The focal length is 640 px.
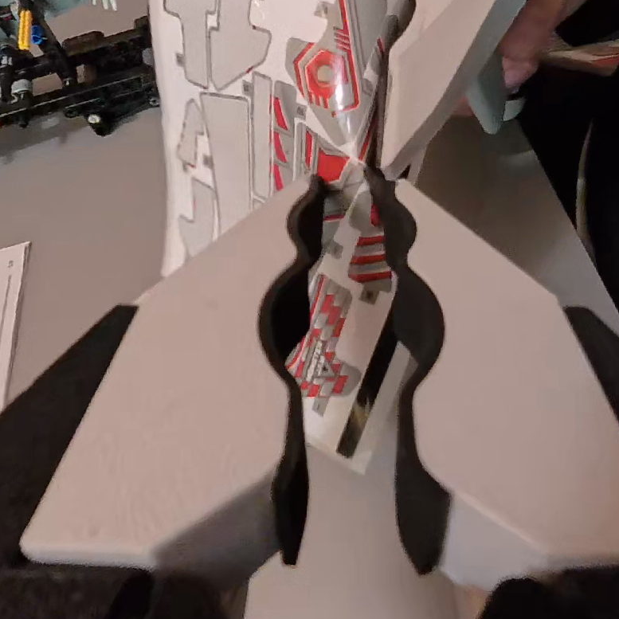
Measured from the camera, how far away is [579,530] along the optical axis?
67 mm

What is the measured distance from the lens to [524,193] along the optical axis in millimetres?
254

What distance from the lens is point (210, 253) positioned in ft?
0.359

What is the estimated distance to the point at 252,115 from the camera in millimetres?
149

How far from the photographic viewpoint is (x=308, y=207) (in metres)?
0.123

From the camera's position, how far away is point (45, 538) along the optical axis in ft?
0.229
